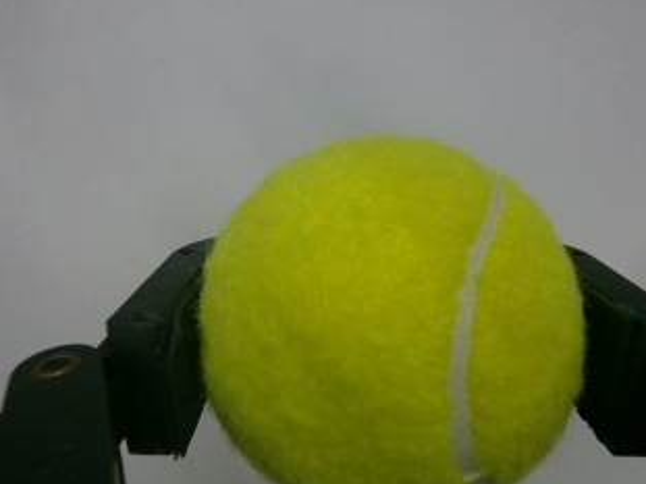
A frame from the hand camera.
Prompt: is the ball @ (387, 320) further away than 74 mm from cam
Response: No

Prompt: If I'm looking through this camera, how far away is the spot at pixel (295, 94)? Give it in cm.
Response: 19.4 cm

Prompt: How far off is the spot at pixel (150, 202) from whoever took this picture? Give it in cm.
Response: 17.7 cm

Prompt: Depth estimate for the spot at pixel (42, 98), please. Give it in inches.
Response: 7.5 in

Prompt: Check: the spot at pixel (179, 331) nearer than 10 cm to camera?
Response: Yes

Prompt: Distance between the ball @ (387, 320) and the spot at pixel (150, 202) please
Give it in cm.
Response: 14.6 cm

